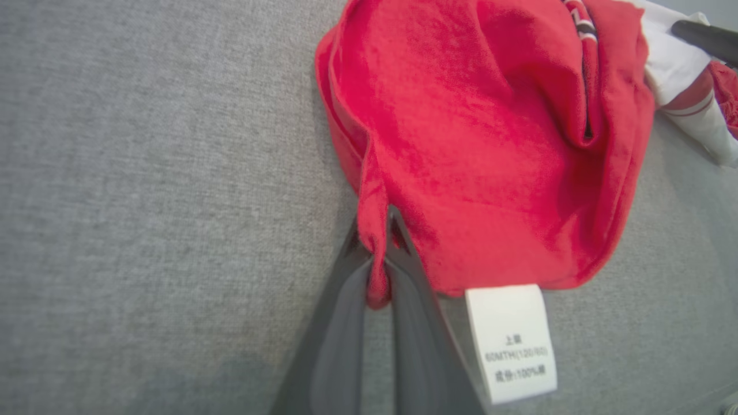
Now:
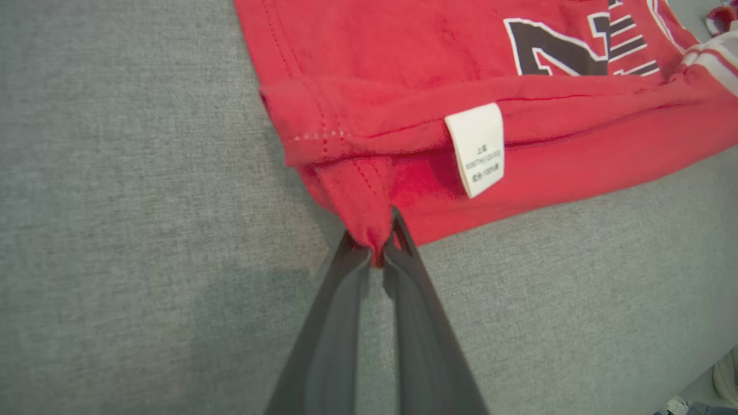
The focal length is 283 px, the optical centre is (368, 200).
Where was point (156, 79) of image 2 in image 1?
out of view
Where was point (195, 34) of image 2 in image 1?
out of view
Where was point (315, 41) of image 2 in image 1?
out of view
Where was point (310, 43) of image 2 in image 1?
out of view
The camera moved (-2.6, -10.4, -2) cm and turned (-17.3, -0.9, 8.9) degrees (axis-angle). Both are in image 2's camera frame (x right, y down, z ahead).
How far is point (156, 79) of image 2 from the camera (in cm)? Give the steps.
Match in image 1: out of view, so can't triangulate
Depth ~ 10.1 cm
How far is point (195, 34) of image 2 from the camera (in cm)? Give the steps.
Match in image 1: out of view, so can't triangulate
Depth ~ 10.8 cm
